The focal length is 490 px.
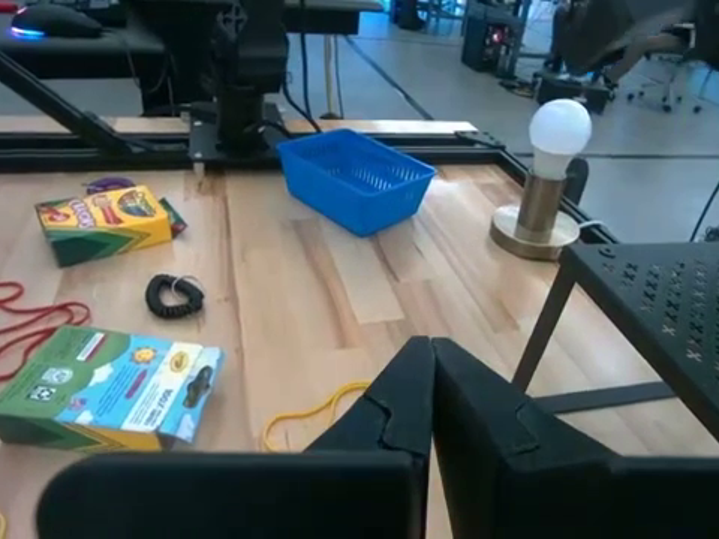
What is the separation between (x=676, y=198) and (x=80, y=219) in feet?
10.41

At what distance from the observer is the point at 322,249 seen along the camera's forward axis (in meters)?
0.49

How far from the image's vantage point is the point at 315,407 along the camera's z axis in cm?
32.9

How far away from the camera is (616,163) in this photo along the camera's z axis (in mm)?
3138

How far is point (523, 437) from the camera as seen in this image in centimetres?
6.1

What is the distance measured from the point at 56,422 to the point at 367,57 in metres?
4.72

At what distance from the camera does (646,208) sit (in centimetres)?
261.1

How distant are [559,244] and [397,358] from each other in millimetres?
457

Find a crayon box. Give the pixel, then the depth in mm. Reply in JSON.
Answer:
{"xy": [104, 390], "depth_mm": 296}

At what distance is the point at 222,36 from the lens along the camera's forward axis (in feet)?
1.76

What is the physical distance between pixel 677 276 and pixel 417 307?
0.22 m

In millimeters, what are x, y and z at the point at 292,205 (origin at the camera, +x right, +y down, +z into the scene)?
(-74, -72, 557)

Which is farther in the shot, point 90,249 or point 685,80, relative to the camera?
point 685,80

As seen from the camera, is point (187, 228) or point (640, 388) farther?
point (187, 228)

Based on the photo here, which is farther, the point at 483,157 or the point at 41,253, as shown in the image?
the point at 483,157

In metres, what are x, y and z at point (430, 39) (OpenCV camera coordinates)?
(0.791, -2.539, 5.312)

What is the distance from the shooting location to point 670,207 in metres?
2.65

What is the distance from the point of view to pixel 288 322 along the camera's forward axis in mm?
396
